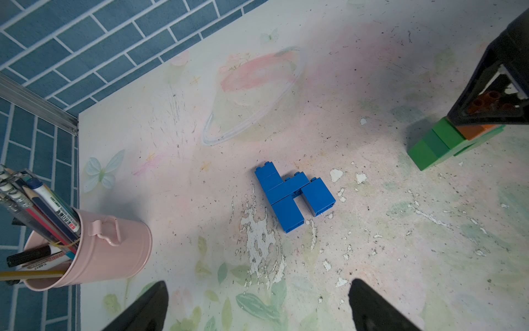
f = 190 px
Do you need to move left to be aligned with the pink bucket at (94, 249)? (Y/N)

Y

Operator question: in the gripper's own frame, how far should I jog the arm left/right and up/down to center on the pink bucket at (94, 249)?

Go 21.0 cm left and 9.6 cm down.

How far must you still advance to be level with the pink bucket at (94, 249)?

Close to 11.1 cm.

